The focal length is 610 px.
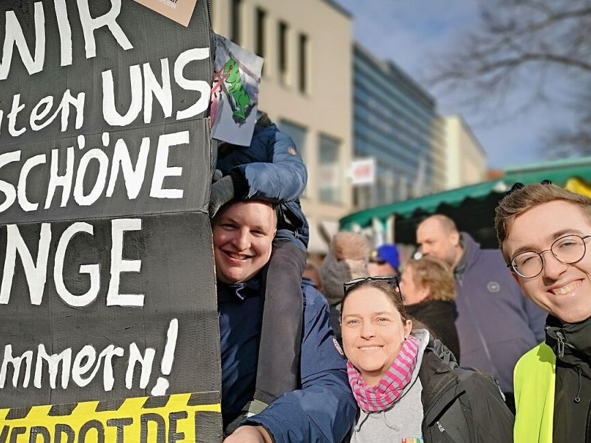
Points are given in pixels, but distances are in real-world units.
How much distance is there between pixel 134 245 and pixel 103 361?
0.34m

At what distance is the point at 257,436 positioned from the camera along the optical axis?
1.60 metres

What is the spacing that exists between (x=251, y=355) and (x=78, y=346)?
1.84 feet

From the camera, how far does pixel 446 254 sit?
12.7ft

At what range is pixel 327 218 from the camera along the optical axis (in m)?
19.8

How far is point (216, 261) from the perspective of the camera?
2.00 metres

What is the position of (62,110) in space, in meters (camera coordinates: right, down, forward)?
(-0.73, -0.35, 1.89)

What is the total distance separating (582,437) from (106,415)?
1.31 metres

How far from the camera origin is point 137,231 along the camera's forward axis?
5.61 ft

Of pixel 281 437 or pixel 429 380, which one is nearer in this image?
pixel 281 437

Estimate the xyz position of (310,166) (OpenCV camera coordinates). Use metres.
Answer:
(0.47, -1.75, 19.22)

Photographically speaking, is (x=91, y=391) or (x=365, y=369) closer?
(x=91, y=391)

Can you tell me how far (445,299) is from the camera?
3.17m

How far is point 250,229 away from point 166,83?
1.78ft

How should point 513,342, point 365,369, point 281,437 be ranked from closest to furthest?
point 281,437
point 365,369
point 513,342

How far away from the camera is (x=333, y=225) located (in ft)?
41.5

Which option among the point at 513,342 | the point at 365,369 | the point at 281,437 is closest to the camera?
the point at 281,437

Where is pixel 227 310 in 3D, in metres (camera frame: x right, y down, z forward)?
(-0.23, 0.30, 2.03)

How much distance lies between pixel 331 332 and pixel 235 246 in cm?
47

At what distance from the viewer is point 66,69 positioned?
1916 millimetres

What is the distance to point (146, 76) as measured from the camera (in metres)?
1.82

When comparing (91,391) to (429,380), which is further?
(429,380)

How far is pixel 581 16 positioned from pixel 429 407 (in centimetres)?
957
